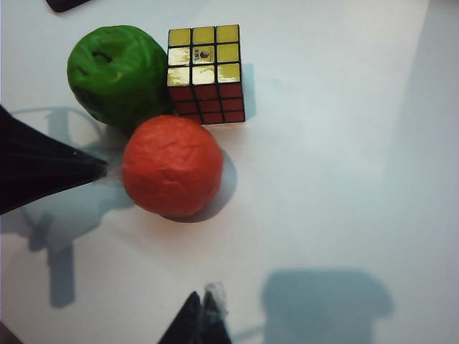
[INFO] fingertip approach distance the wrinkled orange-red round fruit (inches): 5
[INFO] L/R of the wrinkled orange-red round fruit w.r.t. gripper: left
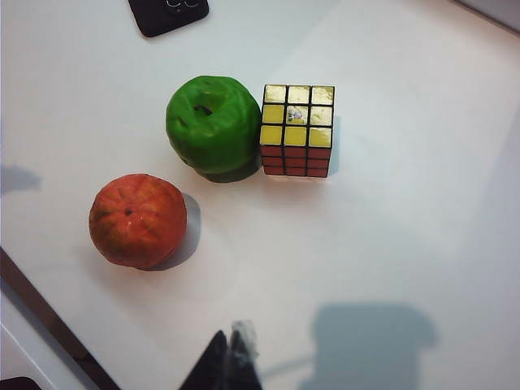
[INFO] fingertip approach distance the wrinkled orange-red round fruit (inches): 6
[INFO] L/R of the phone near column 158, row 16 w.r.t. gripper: left
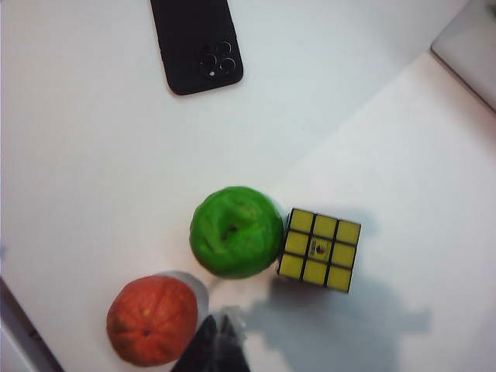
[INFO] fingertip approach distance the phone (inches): 13
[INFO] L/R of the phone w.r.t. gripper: left
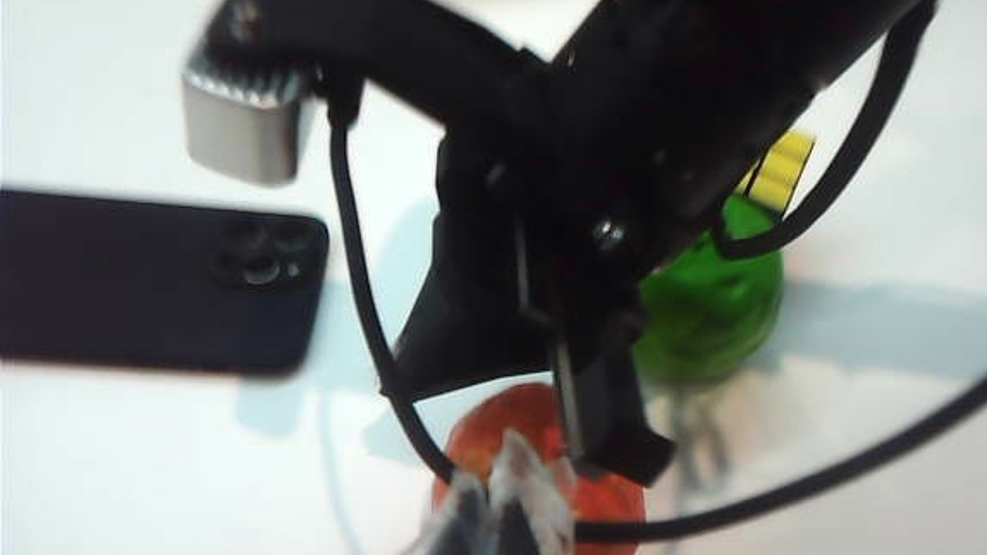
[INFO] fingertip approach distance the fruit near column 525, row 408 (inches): 5
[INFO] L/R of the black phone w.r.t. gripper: left
